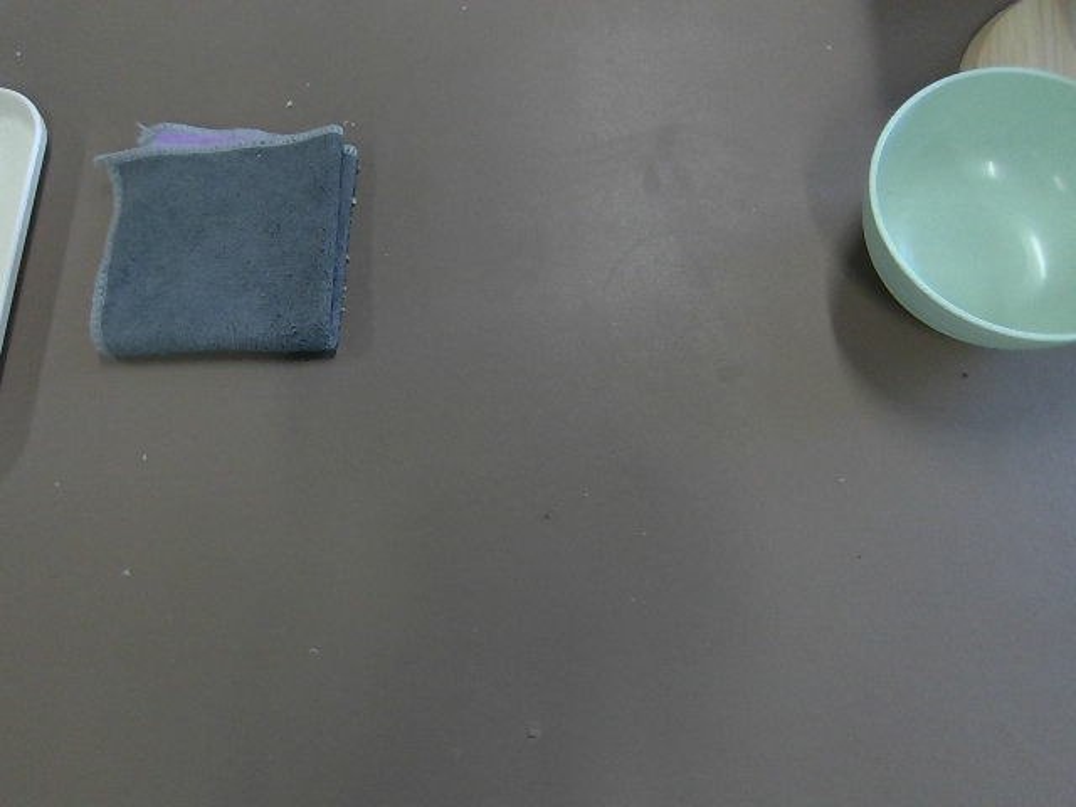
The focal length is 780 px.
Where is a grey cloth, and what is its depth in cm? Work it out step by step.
Position in the image: (226, 253)
Opposite edges: (110, 240), (347, 242)
Size in pixels = sqrt((347 - 110)^2 + (242 - 240)^2) = 237 px
Actual size ≈ 12.4 cm
Distance from the camera = focal length * actual size / size in pixels = 780 * 12.4 / 237 = 40.8 cm
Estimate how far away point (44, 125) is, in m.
0.436
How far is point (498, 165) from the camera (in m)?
0.417
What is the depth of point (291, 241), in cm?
39.8
